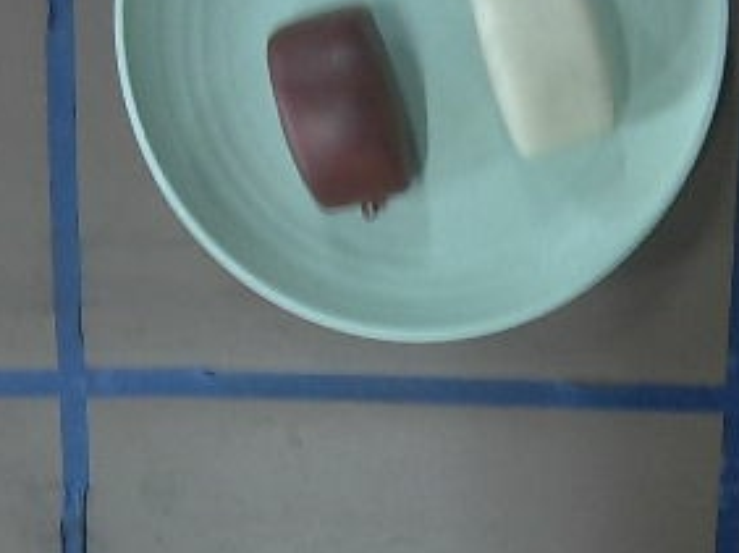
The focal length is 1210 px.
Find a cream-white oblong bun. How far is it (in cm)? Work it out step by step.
Location: (535, 19)
Edge pixels: (485, 61), (598, 28)
Apparent span = √((598 - 485)² + (61 - 28)²) = 118 px
Actual span ≈ 4.0 cm
Depth = focal length × actual span / apparent span = 1210 × 4.0 / 118 = 41.0 cm
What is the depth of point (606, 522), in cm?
43.6
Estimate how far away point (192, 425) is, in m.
0.442
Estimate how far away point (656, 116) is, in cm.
40.2
